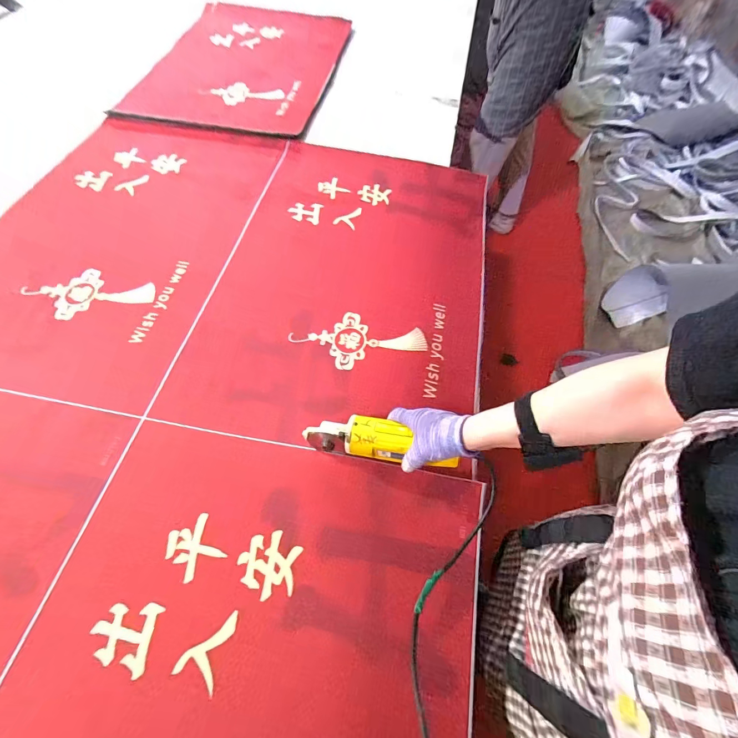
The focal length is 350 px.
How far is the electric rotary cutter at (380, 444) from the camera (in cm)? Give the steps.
Edge pixels: (301, 433), (458, 459)
Physical size across the view ≈ 24.5 cm
Size in pixels = sqrt((458 - 301)^2 + (459 - 433)^2) = 159 px
Distance = focal length * physical size / size in pixels = 350 * 24.5 / 159 = 53.9 cm
